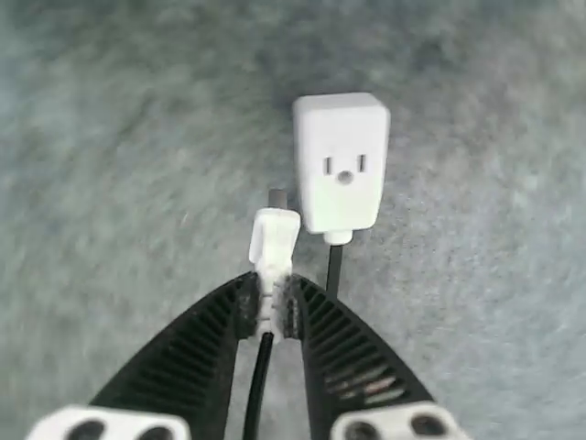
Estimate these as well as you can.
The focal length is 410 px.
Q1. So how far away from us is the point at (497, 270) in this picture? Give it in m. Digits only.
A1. 0.220

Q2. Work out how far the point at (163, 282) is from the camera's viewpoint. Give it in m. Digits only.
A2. 0.179

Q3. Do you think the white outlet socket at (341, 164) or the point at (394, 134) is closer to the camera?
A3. white outlet socket at (341, 164)

